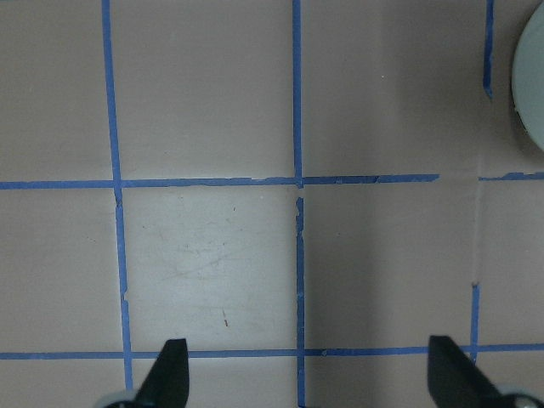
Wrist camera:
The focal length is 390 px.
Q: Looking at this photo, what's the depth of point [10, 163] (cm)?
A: 51.1
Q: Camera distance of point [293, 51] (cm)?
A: 49.5
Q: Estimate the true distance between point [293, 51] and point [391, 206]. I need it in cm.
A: 23.5
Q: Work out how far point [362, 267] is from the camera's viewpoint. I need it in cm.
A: 53.0
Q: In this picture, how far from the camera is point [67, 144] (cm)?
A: 50.9
